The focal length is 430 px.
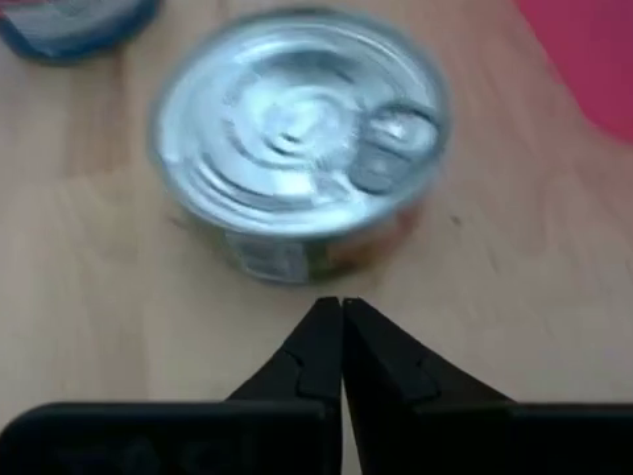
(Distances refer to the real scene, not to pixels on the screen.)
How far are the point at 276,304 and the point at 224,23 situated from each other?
0.136 m

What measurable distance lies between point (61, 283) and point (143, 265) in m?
0.028

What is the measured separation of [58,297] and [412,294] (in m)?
0.113

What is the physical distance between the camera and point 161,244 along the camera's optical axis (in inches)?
5.60

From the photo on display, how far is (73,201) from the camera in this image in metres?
0.152

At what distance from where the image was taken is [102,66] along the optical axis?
183mm

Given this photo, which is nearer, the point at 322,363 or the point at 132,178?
the point at 322,363

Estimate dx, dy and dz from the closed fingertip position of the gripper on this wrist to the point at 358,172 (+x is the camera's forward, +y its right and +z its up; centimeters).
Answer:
(0.0, 0.5, 3.6)

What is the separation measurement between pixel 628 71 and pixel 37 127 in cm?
23.5

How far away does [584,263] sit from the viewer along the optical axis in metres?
0.135

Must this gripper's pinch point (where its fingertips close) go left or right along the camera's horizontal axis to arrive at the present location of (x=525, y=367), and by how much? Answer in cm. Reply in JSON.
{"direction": "right", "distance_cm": 5.3}

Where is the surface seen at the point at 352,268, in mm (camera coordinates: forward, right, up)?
(133, 11, -10)

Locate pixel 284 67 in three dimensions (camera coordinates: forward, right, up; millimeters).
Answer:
(125, -10, 49)

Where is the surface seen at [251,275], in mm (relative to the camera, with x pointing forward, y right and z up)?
(134, -21, -12)

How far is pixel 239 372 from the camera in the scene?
123mm

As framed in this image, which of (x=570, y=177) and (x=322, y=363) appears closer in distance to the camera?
(x=322, y=363)

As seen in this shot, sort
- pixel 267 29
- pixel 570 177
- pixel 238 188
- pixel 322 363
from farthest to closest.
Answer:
pixel 570 177
pixel 267 29
pixel 238 188
pixel 322 363

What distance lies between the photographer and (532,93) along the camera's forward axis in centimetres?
16.7

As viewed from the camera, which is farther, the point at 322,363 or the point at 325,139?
the point at 325,139

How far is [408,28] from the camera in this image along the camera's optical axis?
0.186 metres

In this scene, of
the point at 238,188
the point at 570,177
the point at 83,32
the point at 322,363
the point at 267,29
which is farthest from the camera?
the point at 83,32

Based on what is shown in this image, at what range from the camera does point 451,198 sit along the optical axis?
147mm

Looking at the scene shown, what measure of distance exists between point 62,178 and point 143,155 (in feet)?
0.102

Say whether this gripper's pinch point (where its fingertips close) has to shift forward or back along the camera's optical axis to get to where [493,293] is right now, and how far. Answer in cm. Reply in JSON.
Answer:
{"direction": "forward", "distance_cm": 2.2}

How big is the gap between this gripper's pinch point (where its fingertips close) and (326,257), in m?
0.016

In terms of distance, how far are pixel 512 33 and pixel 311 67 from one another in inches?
4.26

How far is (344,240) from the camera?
0.363 ft
